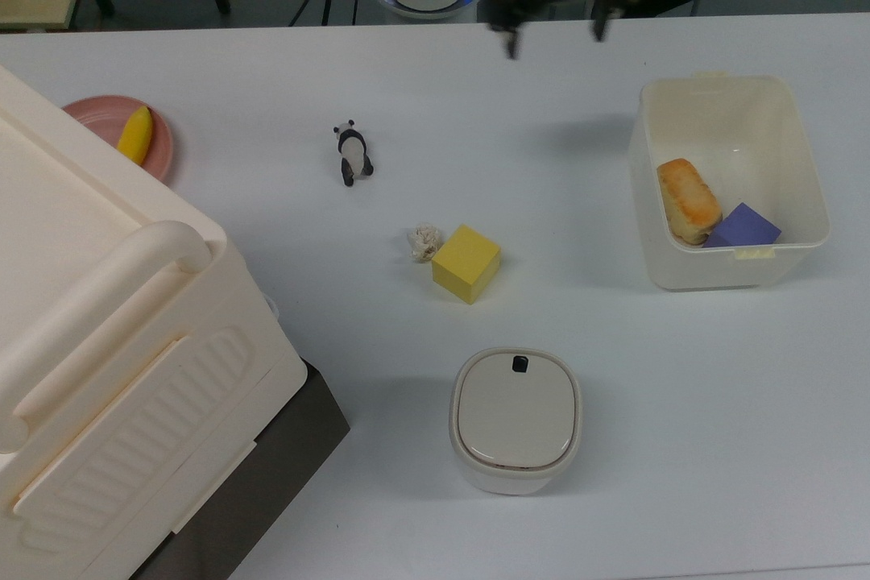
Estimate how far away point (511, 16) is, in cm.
66.0
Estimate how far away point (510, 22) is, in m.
0.662
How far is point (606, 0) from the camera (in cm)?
67.3
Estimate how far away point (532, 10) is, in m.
0.650
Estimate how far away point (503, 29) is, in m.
0.673
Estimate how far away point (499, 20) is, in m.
0.655
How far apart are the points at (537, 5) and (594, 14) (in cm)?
9.0
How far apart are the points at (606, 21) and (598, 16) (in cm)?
0.9
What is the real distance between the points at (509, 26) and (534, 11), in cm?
2.8
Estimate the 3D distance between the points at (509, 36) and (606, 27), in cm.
10.4
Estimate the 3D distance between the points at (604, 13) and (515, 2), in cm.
9.0
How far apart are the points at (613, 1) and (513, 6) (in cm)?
9.5
